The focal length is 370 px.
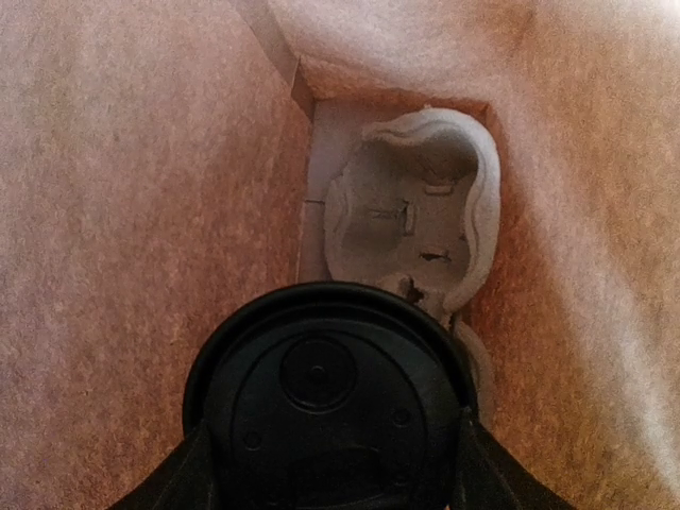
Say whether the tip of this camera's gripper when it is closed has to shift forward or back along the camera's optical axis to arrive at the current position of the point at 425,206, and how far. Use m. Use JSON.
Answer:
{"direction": "forward", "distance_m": 0.127}

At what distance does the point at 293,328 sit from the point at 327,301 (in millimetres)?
12

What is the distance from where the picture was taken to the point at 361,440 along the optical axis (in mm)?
84

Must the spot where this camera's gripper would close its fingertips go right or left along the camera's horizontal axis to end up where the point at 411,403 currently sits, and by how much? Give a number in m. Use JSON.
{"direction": "right", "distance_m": 0.019}

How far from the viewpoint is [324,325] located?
0.303 ft

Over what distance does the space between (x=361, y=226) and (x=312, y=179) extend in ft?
0.16

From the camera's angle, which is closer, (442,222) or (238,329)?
(238,329)

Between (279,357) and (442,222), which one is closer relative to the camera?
(279,357)

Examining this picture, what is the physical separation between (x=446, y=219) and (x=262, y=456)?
17.8 centimetres

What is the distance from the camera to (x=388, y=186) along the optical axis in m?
0.22

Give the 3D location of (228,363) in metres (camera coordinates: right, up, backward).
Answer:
(-0.026, -0.029, -0.088)

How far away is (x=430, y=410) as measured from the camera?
8.5cm

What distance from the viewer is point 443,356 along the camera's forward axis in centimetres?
9.3

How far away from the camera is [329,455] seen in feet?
0.27

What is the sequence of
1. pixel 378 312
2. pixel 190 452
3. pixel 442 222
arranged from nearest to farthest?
pixel 190 452, pixel 378 312, pixel 442 222

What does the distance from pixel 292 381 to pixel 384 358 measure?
0.078ft

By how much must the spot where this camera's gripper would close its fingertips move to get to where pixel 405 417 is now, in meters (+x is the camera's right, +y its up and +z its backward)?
(0.018, 0.010, 0.009)

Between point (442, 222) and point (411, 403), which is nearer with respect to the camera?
point (411, 403)

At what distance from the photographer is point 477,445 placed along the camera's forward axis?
7.4cm

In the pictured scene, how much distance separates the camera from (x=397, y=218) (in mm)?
221

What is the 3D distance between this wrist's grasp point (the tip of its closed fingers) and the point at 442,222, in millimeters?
159

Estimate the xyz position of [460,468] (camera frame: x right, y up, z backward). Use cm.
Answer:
(3.3, -5.6, -7.9)

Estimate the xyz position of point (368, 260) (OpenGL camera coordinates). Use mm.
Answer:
(22, -5, -218)

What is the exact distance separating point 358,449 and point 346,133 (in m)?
0.20

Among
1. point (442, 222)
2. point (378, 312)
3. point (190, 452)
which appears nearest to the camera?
point (190, 452)

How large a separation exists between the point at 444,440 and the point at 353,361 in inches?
1.26

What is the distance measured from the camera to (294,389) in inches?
3.48
